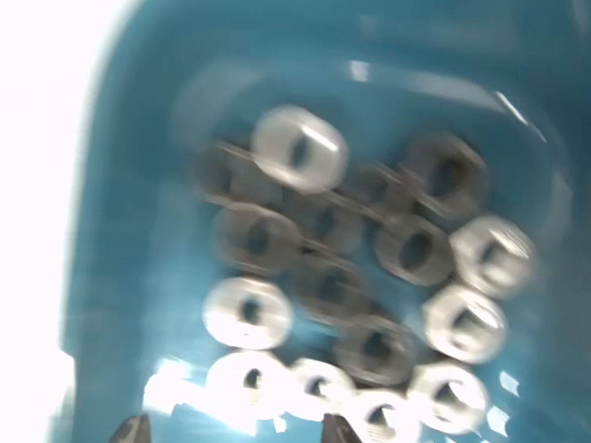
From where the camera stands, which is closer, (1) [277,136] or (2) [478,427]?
(1) [277,136]

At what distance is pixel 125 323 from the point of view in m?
0.15

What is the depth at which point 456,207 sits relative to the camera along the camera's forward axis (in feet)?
0.49

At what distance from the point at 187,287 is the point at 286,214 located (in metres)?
0.05

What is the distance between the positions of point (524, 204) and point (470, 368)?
60 mm

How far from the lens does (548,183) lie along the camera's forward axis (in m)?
0.15

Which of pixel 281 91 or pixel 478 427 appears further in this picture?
pixel 478 427

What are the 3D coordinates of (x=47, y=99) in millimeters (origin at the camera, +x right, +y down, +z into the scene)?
(-95, -44, 136)

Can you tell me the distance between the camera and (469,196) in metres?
0.15

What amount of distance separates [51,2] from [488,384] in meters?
0.21

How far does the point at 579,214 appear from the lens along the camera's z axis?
154 millimetres

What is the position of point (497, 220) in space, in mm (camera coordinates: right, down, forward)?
(71, -1, 153)

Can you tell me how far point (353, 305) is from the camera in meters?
0.15

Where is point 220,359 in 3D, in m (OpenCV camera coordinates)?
(-0.031, 0.051, 0.154)

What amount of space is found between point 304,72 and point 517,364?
13.0 centimetres

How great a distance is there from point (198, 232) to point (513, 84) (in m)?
0.12

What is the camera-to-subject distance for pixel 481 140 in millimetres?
149

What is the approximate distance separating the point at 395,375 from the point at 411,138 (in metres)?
0.08

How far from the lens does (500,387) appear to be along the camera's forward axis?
163 millimetres

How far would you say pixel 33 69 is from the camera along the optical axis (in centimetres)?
13.4
